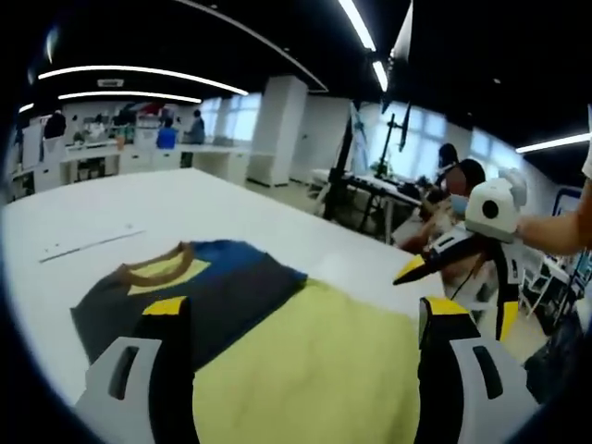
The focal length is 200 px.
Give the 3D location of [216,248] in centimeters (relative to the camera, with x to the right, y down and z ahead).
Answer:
(-15.4, 5.3, 31.9)

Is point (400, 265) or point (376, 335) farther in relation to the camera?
point (400, 265)

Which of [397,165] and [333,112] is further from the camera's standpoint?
[333,112]

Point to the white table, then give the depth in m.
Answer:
(139, 208), 0.379 m

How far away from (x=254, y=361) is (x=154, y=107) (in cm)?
642.2

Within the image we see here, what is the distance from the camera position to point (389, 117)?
377.5cm

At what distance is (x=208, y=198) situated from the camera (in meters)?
0.564

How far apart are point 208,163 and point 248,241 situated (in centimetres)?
314.1

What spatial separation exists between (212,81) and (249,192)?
5216 mm

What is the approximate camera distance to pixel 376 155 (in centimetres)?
408.8

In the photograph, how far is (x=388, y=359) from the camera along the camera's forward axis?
0.573ft

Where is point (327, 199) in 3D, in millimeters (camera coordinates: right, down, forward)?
(98, -78, 810)

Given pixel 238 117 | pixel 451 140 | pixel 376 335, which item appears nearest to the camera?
pixel 376 335

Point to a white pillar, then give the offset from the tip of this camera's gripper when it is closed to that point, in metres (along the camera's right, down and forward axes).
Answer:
[277, 129], offset (-0.572, -1.968, 3.826)

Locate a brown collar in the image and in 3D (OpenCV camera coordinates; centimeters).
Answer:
(154, 270), at (-22.1, 7.7, 21.8)

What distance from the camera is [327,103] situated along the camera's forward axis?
431.0 centimetres

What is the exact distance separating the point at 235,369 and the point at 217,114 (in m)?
6.277

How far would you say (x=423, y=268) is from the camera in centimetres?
20.8

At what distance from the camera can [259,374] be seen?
0.459 ft

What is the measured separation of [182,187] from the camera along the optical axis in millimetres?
615

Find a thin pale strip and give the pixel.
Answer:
(89, 245)
